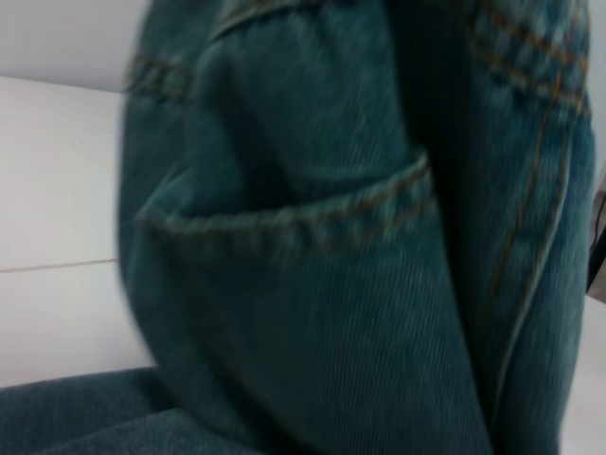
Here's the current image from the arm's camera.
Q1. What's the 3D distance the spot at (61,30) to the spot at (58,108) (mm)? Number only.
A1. 201

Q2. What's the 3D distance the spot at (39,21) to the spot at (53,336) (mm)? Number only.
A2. 730

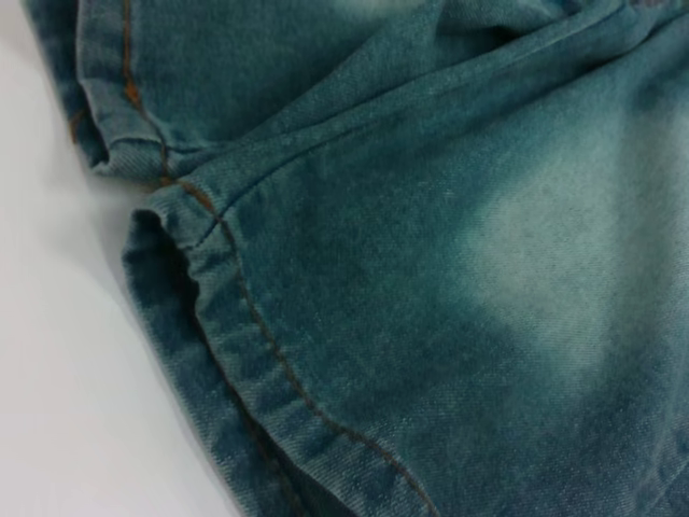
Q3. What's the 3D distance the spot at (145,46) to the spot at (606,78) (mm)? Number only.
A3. 184

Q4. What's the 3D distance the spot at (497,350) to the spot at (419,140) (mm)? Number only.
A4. 78

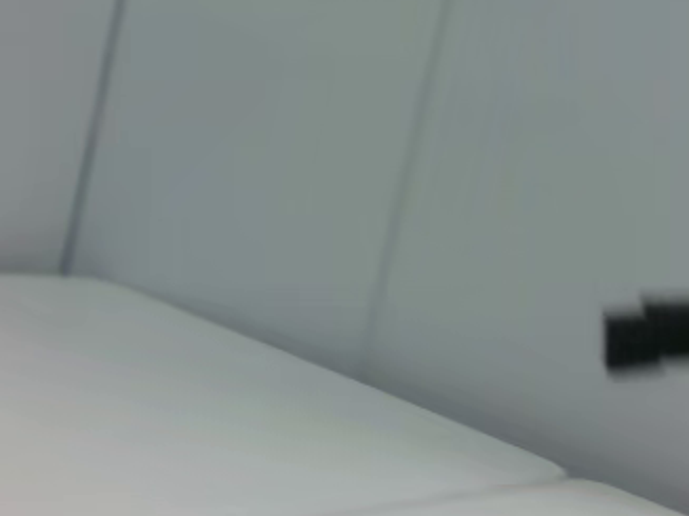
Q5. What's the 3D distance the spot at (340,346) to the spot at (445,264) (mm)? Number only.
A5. 135

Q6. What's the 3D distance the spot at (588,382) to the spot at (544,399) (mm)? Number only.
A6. 41

